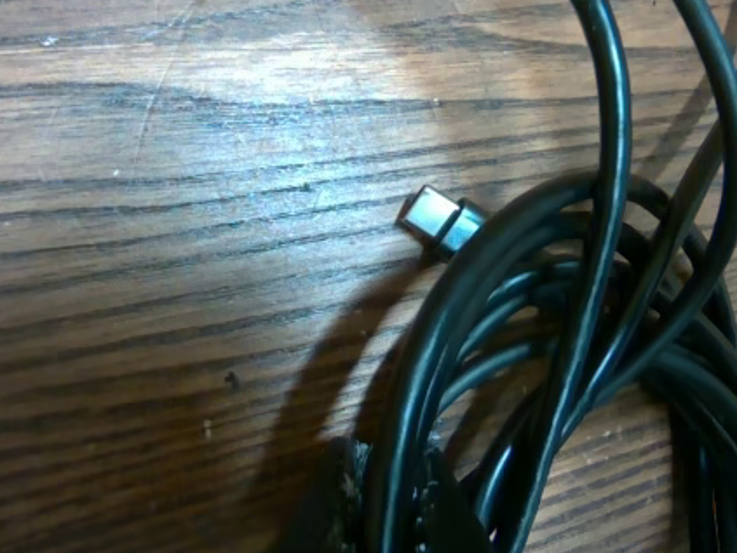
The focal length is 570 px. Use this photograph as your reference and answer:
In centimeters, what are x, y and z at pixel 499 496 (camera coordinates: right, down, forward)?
(2.3, 3.8, 9.8)

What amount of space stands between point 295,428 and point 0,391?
0.045m

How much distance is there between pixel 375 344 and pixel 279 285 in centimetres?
2.0

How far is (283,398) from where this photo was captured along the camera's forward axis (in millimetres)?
97

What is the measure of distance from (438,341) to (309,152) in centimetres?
4.0

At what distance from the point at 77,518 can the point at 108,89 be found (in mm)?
67

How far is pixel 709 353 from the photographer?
0.363 feet

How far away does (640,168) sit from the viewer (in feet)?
0.397

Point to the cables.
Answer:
[619,358]

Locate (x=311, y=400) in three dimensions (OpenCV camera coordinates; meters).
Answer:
(-0.010, 0.021, 0.099)

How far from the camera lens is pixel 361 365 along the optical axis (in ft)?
0.333

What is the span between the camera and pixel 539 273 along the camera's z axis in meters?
0.104

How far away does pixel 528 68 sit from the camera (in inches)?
4.50

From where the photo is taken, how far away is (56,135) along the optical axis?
0.090 meters

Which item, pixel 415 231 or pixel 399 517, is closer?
pixel 399 517

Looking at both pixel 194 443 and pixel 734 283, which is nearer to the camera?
pixel 194 443

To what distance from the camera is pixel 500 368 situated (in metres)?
0.106

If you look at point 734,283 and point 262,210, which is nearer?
point 262,210
